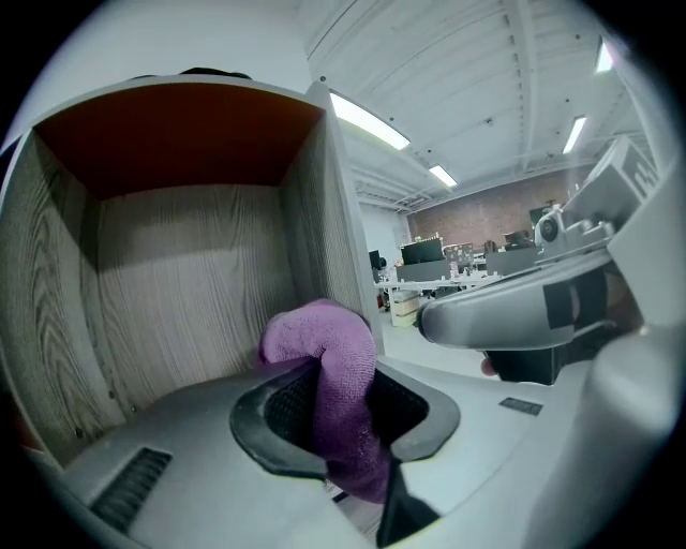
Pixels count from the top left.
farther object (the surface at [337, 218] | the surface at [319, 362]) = The surface at [337, 218]
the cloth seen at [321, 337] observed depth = 8.8 centimetres
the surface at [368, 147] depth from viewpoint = 207.3 centimetres
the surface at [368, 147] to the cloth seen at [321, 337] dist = 281.2 centimetres
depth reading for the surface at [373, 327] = 11.3 centimetres
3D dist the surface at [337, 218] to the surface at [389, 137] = 208.1 centimetres
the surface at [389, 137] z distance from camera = 146.7 centimetres
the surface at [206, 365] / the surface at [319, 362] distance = 16.3 centimetres
